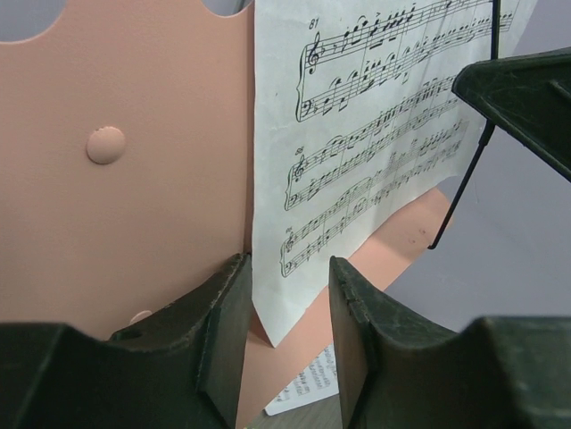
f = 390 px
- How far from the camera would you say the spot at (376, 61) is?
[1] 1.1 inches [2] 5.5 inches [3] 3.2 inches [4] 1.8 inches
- 2
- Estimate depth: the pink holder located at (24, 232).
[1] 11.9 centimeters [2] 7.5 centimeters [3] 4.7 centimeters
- 2
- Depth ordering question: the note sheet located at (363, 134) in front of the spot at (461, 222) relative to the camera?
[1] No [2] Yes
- 2
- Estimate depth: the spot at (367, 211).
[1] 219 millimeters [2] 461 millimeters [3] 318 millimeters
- 1
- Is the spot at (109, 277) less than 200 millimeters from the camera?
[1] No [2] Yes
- 2
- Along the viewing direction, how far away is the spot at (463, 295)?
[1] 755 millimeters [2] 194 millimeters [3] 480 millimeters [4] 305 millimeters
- 1
